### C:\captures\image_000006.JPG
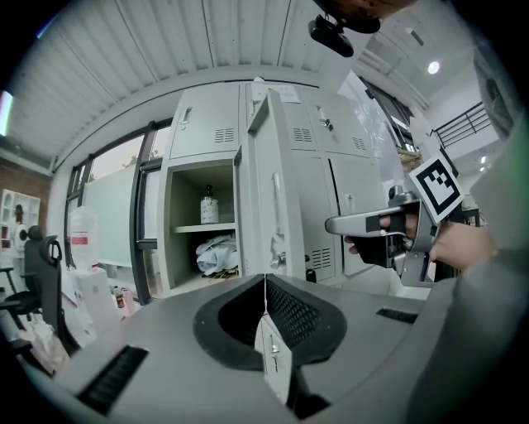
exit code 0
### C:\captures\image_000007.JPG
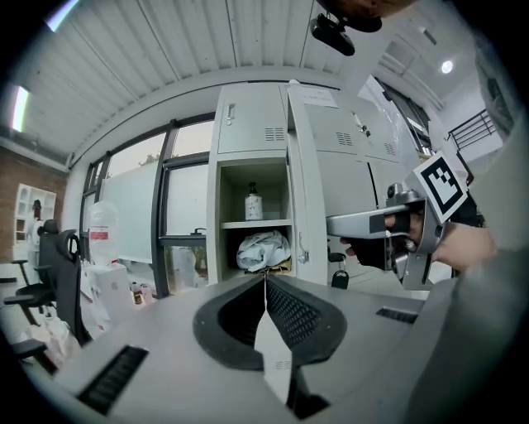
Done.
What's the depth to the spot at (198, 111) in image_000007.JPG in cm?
125.6 cm

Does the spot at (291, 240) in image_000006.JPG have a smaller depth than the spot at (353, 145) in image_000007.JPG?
Yes

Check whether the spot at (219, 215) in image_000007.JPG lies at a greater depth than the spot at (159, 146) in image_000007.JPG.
No

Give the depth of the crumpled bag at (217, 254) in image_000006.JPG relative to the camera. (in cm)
44.7 cm

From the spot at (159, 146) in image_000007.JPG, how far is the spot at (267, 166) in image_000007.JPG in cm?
178.7 cm

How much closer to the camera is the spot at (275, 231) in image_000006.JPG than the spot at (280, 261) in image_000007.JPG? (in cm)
29.9 cm

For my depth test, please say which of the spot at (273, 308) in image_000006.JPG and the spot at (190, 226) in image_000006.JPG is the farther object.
The spot at (190, 226) in image_000006.JPG

